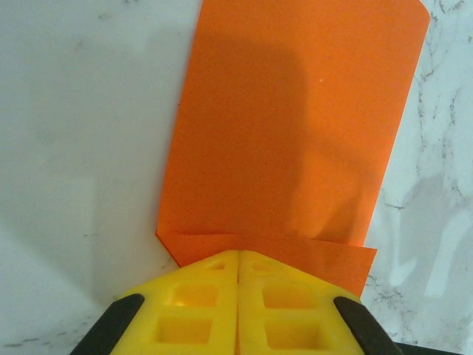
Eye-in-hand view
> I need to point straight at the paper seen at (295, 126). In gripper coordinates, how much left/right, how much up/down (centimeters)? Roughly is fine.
right by 2 centimeters, up by 4 centimeters
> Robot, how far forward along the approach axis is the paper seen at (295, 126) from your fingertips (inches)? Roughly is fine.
1 inch
